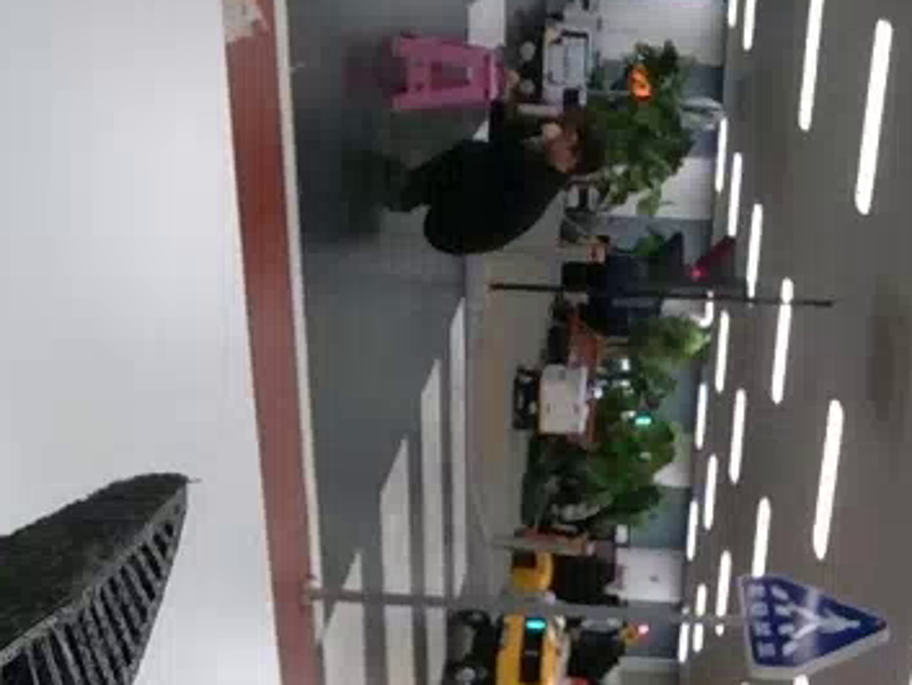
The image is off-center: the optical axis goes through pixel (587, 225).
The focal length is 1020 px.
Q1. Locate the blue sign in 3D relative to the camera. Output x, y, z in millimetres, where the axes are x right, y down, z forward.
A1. [728, 1387, 3468]

